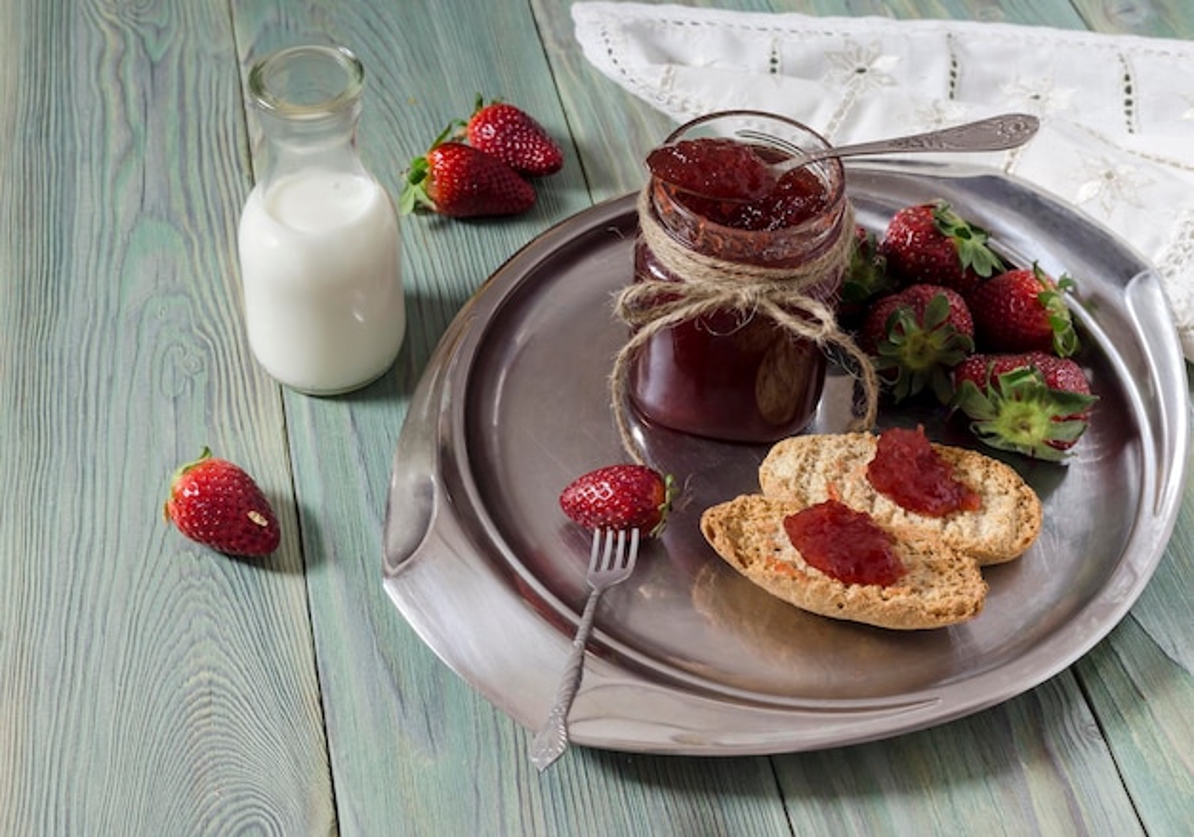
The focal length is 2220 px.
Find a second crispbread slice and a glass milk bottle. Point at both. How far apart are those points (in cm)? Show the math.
Second crispbread slice: at (823, 593), depth: about 74.5 cm
Glass milk bottle: at (319, 229), depth: about 80.0 cm
Gap across the image: about 21.7 cm
Depth gap = 80.0 - 74.5 = 5.5 cm
Straight-line distance = sqrt(gap across the image^2 + depth gap^2) = sqrt(21.7^2 + 5.5^2) = 22.4 cm
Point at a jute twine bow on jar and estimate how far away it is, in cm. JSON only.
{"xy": [735, 298], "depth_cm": 76.3}
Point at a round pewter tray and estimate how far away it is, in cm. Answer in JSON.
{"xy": [681, 588], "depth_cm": 77.2}
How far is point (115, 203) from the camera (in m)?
0.932
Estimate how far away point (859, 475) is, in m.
0.789
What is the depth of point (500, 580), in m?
0.762
